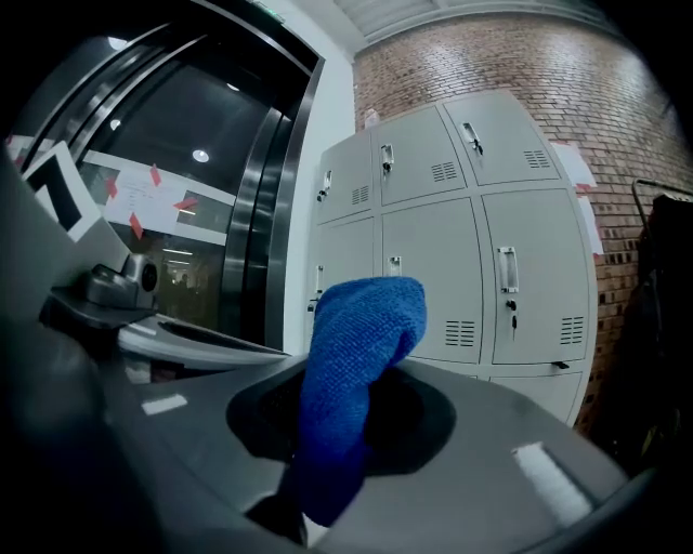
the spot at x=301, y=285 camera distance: 25.9in
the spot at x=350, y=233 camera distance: 22.2in
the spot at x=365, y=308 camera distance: 2.9in
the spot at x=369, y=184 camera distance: 21.5in
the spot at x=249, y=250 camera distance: 25.0in
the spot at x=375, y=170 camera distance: 21.3in
